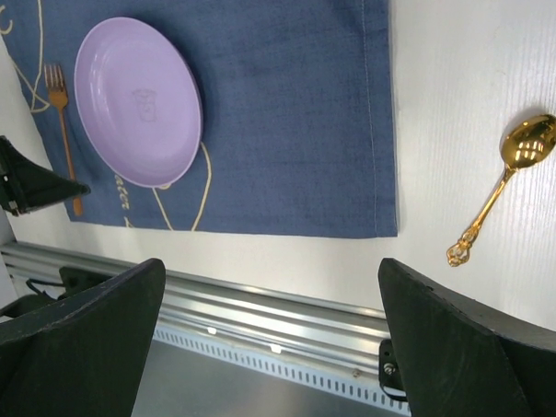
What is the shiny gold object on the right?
an ornate spoon
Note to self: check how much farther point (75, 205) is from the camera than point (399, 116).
25.1 cm.
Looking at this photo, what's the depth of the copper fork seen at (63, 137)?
I'd estimate 54.8 cm.
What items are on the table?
blue cloth, purple plate, fork, gold spoon
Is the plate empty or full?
empty
